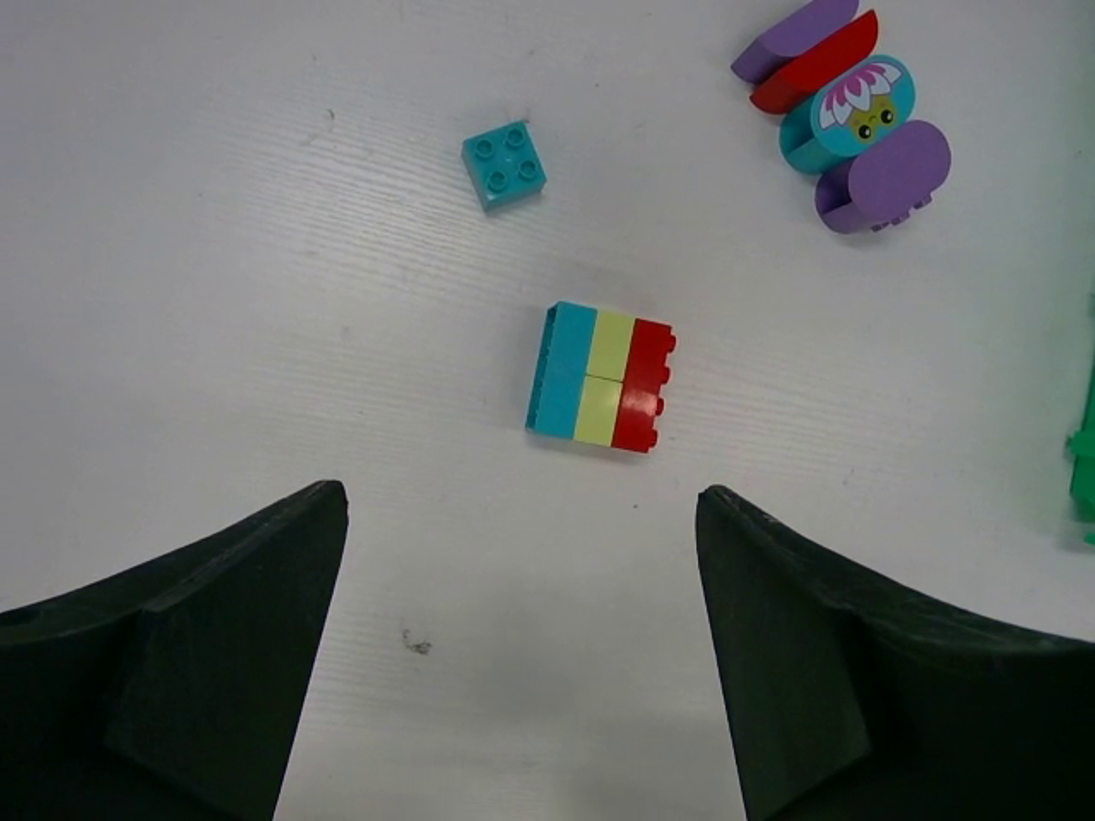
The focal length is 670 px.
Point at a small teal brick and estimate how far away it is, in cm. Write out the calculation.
Location: (500, 158)
Opposite edges: (491, 132), (516, 200)
Size in the image = √((516 - 491)² + (200 - 132)²) = 72 px
True size ≈ 3.3 cm
Distance from the camera = focal length · true size / size in the image = 670 · 3.3 / 72 = 30.7 cm
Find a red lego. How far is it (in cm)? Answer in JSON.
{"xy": [842, 50], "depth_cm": 33.1}
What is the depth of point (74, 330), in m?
0.308
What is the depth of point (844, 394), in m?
0.373
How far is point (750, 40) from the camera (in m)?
0.356
